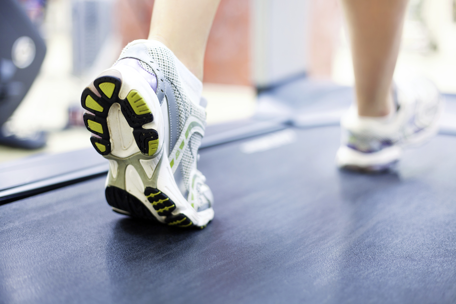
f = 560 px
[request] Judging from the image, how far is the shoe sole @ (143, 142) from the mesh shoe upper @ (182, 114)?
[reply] 7.5 cm.
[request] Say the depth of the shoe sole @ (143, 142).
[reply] 55.0 cm.
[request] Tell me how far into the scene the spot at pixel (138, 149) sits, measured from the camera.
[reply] 56.6 cm.
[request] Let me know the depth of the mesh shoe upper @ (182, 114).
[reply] 60.9 cm.
